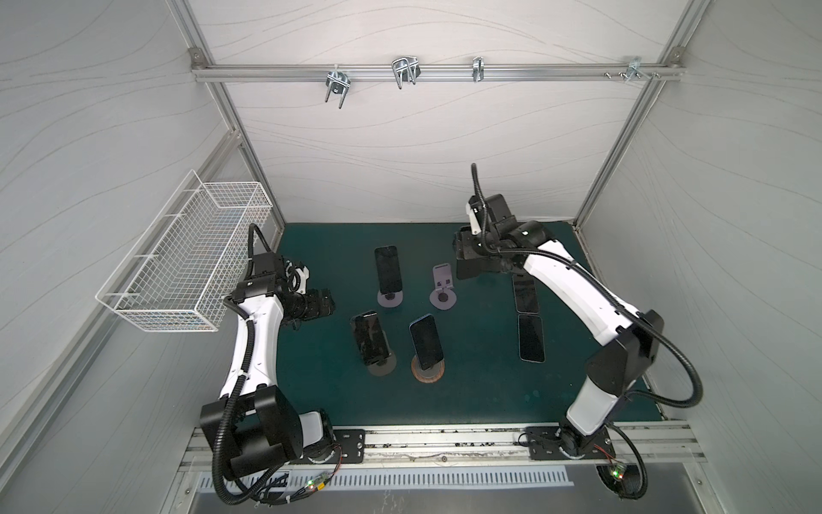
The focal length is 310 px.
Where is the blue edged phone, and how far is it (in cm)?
(424, 335), 78.4 cm
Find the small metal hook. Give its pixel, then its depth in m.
(478, 72), 0.802 m
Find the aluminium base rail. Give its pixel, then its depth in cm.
(633, 446), 73.1 cm
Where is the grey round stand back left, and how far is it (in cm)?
(394, 300), 102.4 cm
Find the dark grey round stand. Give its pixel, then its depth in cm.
(385, 367), 87.9 cm
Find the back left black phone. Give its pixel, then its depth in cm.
(388, 272), 96.0 cm
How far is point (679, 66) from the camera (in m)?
0.799
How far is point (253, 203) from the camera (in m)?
0.738
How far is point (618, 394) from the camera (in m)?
0.486
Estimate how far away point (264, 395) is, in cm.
40.5
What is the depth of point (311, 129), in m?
0.962
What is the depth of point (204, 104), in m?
0.842
